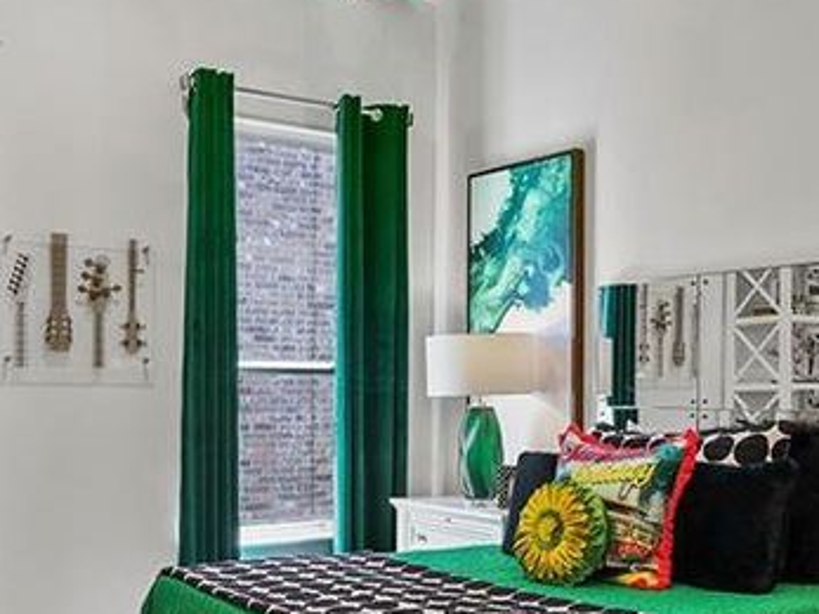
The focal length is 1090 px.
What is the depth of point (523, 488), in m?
3.586
